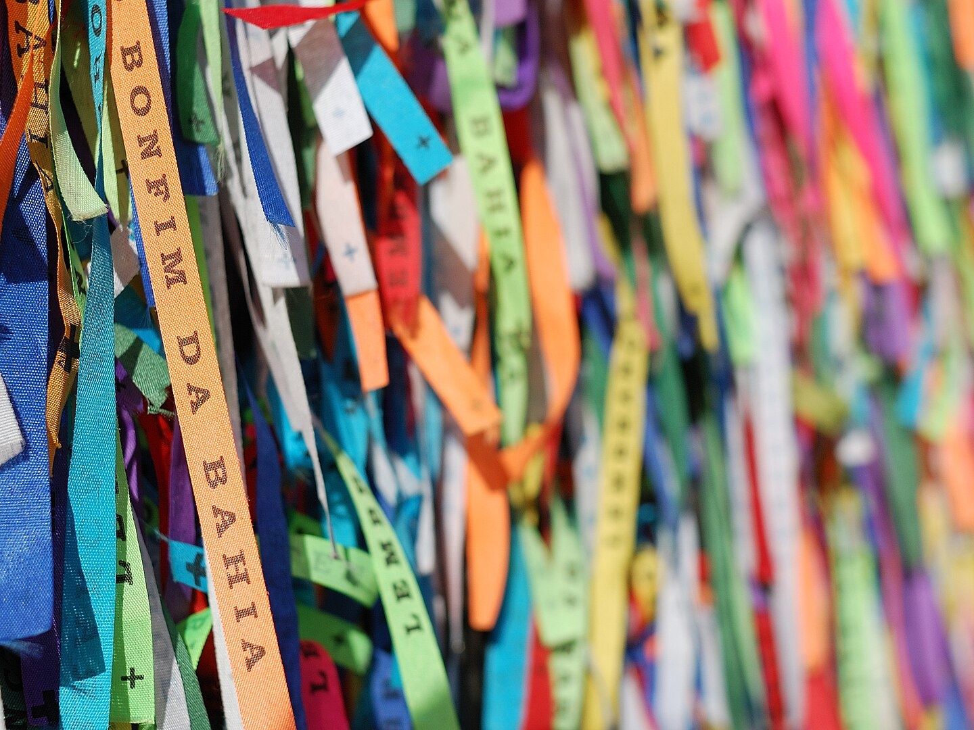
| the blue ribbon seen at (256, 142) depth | 55.5 cm |
